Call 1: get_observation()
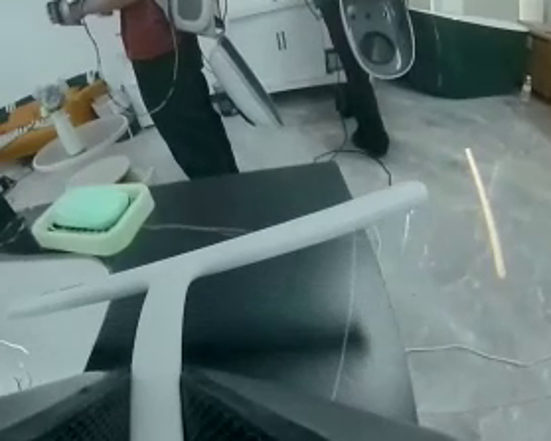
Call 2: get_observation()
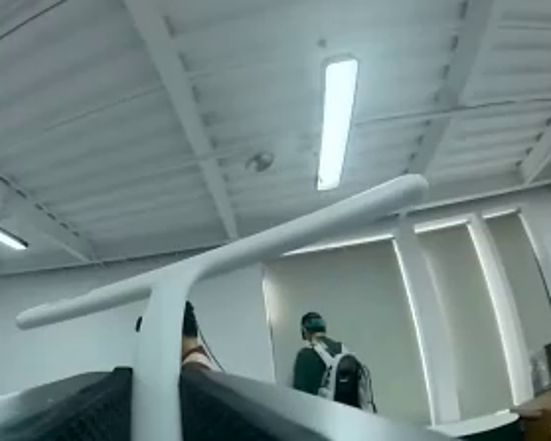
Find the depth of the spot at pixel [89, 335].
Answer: About 293 cm
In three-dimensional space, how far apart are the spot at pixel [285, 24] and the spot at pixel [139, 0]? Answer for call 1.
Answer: About 150 cm
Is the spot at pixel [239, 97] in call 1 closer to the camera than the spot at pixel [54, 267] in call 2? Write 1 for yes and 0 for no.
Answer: 1
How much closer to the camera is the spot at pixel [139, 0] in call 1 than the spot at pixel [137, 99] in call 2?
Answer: 98 cm
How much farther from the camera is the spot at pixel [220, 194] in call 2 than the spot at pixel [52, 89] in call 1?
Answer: 159 cm
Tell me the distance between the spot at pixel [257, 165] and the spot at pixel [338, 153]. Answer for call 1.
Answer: About 48 cm
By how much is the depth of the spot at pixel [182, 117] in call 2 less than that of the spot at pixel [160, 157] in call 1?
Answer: 47 cm
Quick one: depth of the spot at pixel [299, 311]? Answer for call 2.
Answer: About 325 cm
